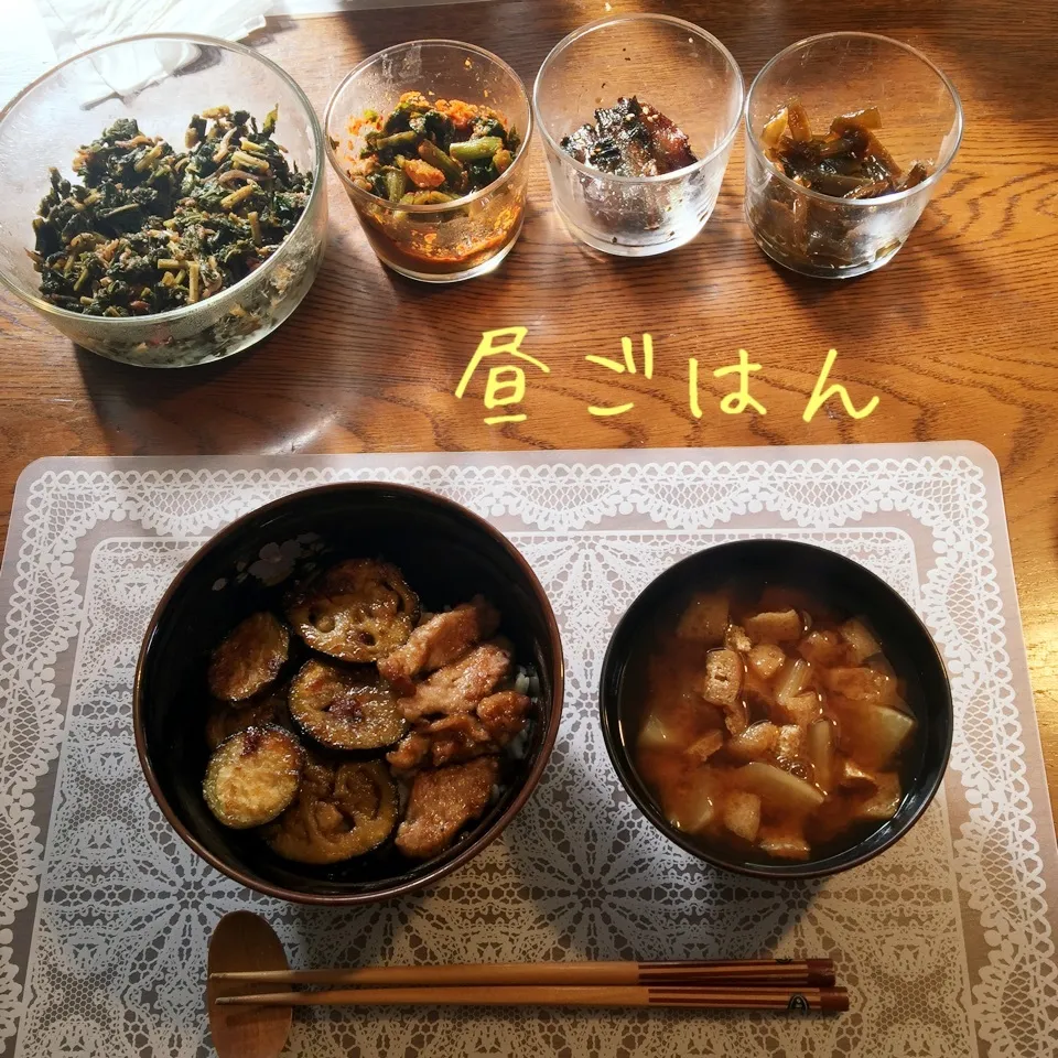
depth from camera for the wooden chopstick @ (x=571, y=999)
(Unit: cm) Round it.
51 cm
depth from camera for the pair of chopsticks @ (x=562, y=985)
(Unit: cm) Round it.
52 cm
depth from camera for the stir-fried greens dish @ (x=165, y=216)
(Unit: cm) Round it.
60 cm
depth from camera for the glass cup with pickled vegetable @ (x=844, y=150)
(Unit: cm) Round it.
60 cm
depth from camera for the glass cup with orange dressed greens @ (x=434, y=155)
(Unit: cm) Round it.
60 cm
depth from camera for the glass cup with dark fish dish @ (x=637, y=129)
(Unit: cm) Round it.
61 cm
